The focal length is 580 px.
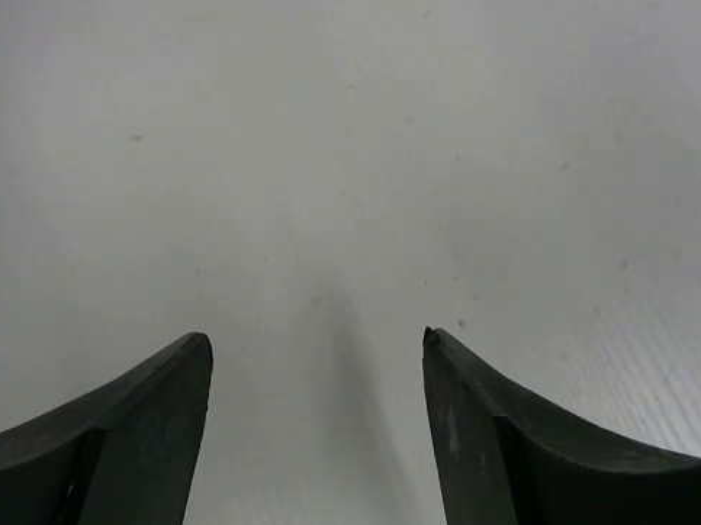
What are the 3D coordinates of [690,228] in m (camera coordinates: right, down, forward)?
(0.123, -0.012, 0.209)

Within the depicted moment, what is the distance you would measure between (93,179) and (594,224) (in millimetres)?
210

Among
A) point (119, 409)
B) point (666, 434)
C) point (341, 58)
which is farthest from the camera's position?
point (341, 58)

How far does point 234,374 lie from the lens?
0.221 meters

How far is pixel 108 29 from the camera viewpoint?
0.893ft

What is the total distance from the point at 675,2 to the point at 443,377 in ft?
0.662

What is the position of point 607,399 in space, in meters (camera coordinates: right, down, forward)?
(0.089, 0.047, 0.199)

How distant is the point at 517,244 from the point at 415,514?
0.104 m

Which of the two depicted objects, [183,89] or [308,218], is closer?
[308,218]

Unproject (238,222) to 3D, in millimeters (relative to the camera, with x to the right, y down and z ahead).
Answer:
(-46, -16, 237)

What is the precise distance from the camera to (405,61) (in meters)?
0.243

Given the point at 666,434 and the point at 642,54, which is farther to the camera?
the point at 642,54

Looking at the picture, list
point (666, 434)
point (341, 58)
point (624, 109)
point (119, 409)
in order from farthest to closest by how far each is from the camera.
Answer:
point (341, 58)
point (624, 109)
point (666, 434)
point (119, 409)

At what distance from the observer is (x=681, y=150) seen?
0.216m

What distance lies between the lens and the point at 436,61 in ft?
0.791

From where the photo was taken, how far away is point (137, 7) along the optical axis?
0.895ft

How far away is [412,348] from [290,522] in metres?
0.077

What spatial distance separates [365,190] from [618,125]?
101 millimetres

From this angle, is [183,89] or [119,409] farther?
[183,89]

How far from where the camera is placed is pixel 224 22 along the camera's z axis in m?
0.263

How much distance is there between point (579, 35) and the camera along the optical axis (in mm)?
234

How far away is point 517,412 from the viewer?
3.51 inches

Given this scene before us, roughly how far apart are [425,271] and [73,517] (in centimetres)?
16.4
